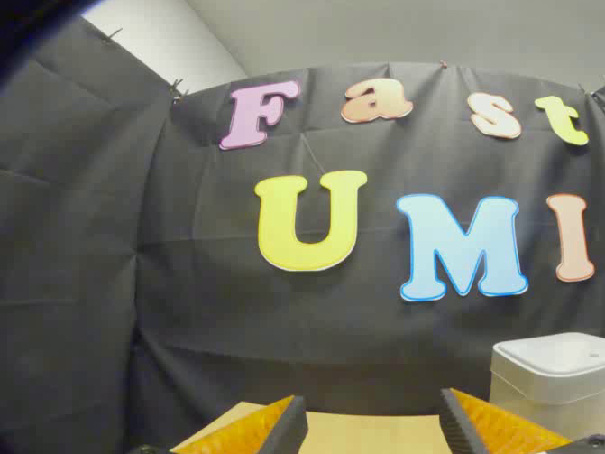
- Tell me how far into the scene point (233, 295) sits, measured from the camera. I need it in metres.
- Maybe 0.858 metres.
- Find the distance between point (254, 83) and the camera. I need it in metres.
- Somewhere near 1.093 metres.
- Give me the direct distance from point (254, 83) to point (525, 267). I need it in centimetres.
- approx 128.6 centimetres
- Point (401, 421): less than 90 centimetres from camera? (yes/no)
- yes
